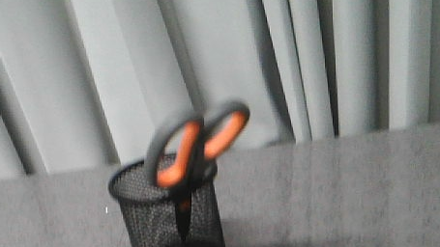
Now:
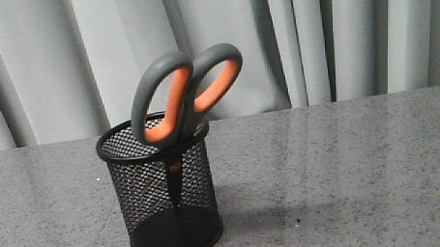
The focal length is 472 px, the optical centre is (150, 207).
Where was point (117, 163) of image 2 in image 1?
[128, 201]
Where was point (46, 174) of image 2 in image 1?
[56, 203]
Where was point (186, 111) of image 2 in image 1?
[196, 158]
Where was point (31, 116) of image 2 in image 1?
[42, 145]
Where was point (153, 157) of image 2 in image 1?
[163, 196]
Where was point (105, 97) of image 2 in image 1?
[114, 129]
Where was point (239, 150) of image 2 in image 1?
[245, 184]
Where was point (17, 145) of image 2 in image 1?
[27, 172]
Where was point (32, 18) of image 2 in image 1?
[45, 53]
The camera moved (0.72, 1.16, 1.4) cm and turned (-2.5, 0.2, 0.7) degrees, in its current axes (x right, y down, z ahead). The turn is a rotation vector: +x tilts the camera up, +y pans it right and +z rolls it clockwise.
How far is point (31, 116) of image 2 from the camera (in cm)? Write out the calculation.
In image 1: (42, 145)
Lens distortion: small
Without the rotation = (42, 145) rotated by (2.5, -0.2, -0.7) degrees = (39, 125)
Parallax in y = 125 - 116 = 9 px, too small to triangulate
Estimated depth ≈ 68.4 cm
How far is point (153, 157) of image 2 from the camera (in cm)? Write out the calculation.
In image 1: (163, 196)
Lens distortion: small
Without the rotation = (163, 196) rotated by (2.5, -0.2, -0.7) degrees = (161, 175)
Parallax in y = 175 - 157 = 18 px
Pixels from centre = 175 - 207 = -32 px
Depth = (focal length × move down - pixels from centre × move ahead) / parallax = (472 × 1.16 - (-32) × 1.4) / 18 = (547.52 - (-44.8)) / 18 = 592.32 / 18 = 32.9 cm
